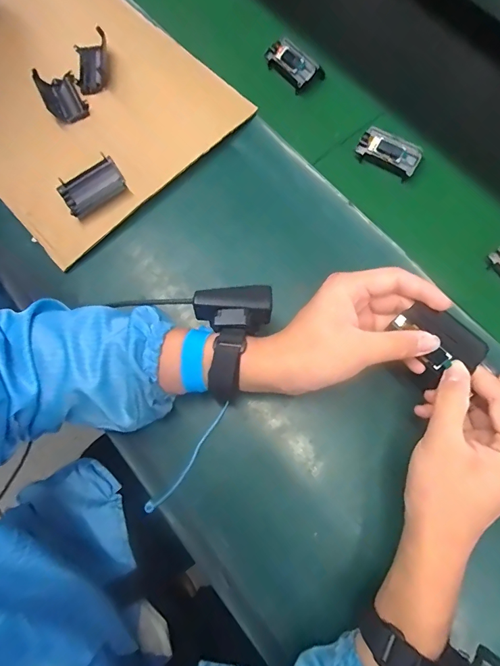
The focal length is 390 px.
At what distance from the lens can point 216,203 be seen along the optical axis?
0.452 meters

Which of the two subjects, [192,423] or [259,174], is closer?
[192,423]

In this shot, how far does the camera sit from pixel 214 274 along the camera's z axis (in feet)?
1.405

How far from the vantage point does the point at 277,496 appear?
1.207ft

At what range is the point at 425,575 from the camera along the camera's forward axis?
10.70 inches

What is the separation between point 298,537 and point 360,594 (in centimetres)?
6.7

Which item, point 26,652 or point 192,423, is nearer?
point 26,652

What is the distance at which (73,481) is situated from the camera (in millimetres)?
497

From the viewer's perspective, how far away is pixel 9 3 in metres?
0.543

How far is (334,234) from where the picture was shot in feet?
1.387

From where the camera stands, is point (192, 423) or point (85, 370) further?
point (192, 423)

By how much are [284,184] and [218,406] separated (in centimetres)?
26.3

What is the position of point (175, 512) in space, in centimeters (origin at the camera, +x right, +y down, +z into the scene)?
(-7.1, 17.1, 36.9)

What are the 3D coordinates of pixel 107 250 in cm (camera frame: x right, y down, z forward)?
(-16.4, -9.6, 44.6)

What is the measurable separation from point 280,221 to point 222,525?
322 mm

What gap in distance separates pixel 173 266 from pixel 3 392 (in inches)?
8.26

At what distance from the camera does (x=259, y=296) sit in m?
0.346

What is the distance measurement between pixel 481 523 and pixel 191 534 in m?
0.243

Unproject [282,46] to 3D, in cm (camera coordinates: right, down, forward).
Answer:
(4.1, -36.3, 49.0)

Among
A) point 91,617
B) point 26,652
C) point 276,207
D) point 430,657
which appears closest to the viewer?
point 26,652

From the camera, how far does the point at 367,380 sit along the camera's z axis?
37.8cm

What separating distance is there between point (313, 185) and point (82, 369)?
0.311 metres

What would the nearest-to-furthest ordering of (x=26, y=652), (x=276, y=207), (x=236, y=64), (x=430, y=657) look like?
(x=26, y=652)
(x=430, y=657)
(x=276, y=207)
(x=236, y=64)
